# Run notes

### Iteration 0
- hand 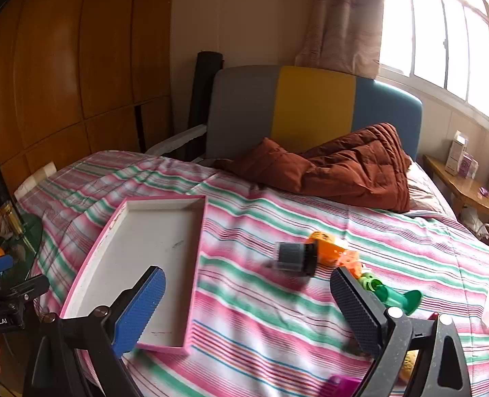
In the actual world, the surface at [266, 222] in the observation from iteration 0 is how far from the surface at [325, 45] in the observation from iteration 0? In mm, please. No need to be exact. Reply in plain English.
roughly 1026 millimeters
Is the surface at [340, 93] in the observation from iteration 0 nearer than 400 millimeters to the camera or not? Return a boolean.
false

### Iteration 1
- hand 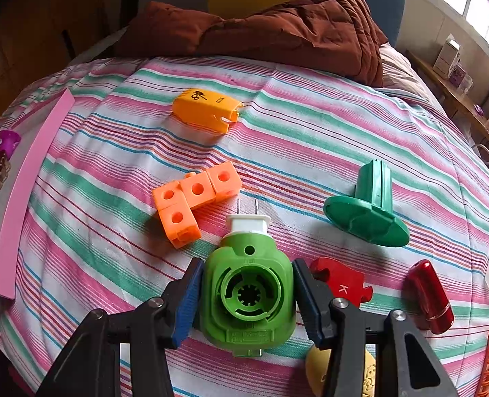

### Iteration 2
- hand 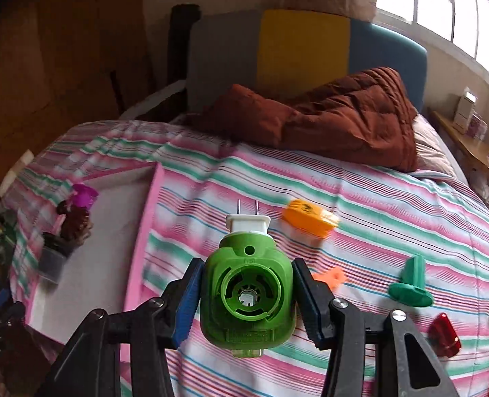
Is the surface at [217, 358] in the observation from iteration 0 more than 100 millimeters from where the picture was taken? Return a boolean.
true
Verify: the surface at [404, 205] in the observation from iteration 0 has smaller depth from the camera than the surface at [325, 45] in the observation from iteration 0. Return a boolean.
true

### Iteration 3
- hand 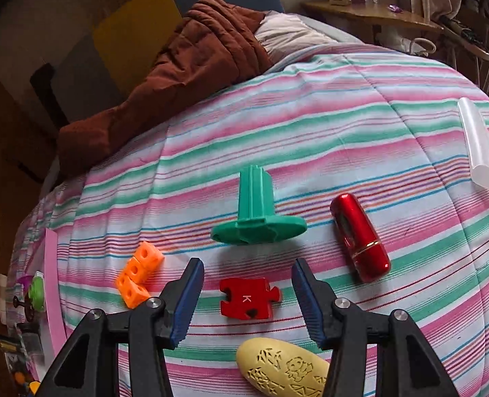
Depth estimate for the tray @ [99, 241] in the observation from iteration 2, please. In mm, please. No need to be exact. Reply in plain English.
Around 251 millimeters.

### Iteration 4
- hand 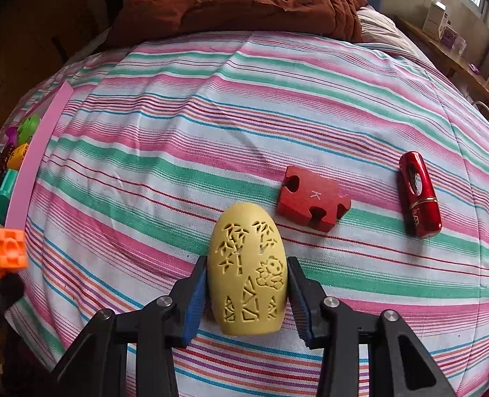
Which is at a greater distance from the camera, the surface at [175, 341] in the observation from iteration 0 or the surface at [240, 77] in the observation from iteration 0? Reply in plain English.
The surface at [240, 77] in the observation from iteration 0 is farther.

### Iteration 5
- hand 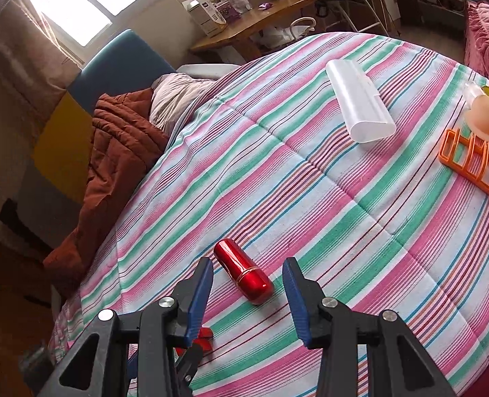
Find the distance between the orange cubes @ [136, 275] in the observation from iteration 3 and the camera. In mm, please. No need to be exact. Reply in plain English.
Approximately 172 millimeters.
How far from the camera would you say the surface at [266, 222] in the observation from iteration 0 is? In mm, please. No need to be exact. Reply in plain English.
Roughly 393 millimeters.
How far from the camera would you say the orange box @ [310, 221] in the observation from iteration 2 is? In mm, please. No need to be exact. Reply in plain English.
249 millimeters or so.
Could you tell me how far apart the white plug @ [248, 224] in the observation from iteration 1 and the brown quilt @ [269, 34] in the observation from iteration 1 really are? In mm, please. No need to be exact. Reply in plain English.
Somewhere around 285 millimeters.
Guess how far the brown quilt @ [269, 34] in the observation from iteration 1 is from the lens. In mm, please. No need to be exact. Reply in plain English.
238 millimeters or so.
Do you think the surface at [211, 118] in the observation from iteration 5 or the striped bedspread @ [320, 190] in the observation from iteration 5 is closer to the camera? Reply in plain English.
That's the striped bedspread @ [320, 190] in the observation from iteration 5.
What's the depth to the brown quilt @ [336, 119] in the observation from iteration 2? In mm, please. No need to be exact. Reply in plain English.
Roughly 347 millimeters from the viewpoint.
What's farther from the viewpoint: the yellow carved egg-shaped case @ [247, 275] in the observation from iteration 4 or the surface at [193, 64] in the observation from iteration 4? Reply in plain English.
It would be the surface at [193, 64] in the observation from iteration 4.
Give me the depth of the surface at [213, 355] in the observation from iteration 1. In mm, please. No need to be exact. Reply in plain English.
I'd say 99 millimeters.
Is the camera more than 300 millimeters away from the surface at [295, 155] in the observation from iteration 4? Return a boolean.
false
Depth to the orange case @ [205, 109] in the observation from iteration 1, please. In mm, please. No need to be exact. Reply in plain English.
About 169 millimeters.
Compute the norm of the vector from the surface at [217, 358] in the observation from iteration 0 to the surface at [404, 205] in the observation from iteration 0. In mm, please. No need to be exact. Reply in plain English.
Somewhere around 559 millimeters.
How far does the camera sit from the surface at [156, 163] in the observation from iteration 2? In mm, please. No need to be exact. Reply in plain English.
The depth is 327 millimeters.
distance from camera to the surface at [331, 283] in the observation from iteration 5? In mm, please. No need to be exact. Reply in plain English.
Its depth is about 147 millimeters.
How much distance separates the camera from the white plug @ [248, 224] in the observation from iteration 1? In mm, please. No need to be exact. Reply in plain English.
123 millimeters from the camera.
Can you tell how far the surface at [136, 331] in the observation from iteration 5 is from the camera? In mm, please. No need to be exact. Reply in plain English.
Estimated at 60 millimeters.
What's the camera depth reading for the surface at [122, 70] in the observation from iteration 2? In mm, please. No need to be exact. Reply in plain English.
It's roughly 961 millimeters from the lens.
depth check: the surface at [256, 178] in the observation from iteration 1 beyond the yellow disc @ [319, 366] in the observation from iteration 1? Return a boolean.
true
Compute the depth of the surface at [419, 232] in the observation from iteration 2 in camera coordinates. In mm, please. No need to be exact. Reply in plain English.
252 millimeters from the camera.
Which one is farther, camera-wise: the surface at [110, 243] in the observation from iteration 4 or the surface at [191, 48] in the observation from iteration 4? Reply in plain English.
The surface at [191, 48] in the observation from iteration 4 sits farther back.
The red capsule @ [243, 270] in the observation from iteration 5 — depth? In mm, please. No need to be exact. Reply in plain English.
Close to 169 millimeters.
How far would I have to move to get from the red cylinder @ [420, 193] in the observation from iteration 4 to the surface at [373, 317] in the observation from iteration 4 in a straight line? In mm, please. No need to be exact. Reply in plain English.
Straight line: 107 millimeters.
